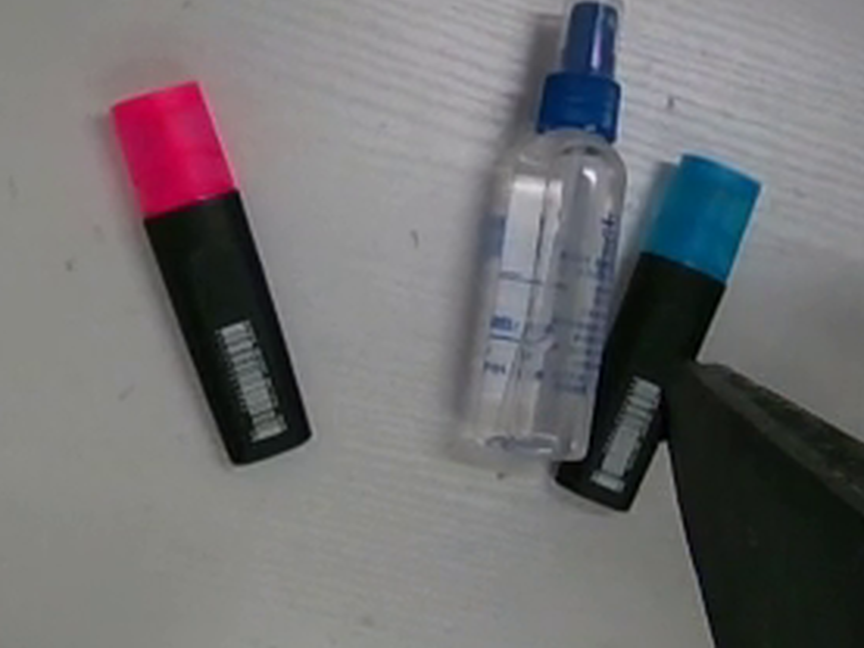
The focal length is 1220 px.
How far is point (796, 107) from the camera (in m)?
0.375
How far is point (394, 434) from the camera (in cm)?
35.1
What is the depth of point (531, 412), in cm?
33.5
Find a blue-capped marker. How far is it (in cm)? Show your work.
Position in the image: (703, 213)
Edge pixels: (594, 498), (721, 167)
Size in the image = √((721 - 594)² + (498 - 167)²) = 355 px
Actual size ≈ 10.3 cm
Distance = focal length × actual size / size in the image = 1220 × 10.3 / 355 = 35.4 cm
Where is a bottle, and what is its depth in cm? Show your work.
Position in the image: (559, 197)
Edge pixels: (488, 218), (618, 234)
Size in the image = √((618 - 488)² + (234 - 218)²) = 131 px
Actual size ≈ 3.7 cm
Distance = focal length × actual size / size in the image = 1220 × 3.7 / 131 = 34.5 cm
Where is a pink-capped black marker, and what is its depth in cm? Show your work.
Position in the image: (198, 228)
Edge pixels: (153, 94), (274, 454)
Size in the image = √((274 - 153)² + (454 - 94)²) = 380 px
Actual size ≈ 10.3 cm
Distance = focal length × actual size / size in the image = 1220 × 10.3 / 380 = 33.1 cm
